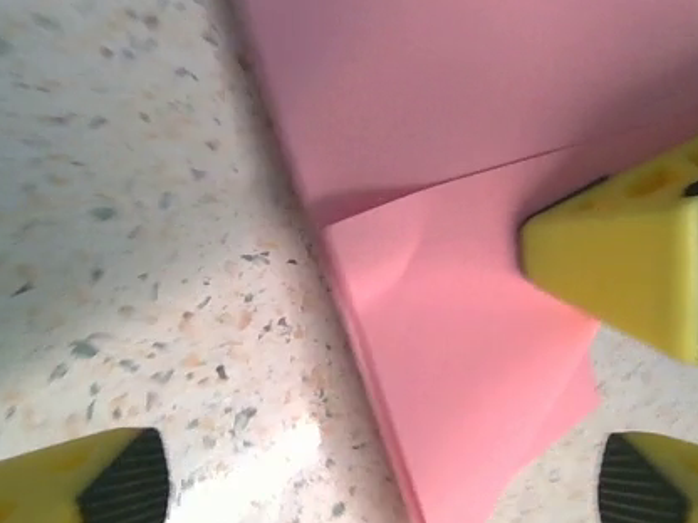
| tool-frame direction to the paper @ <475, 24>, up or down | Up. |
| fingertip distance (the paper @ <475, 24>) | 91mm. |
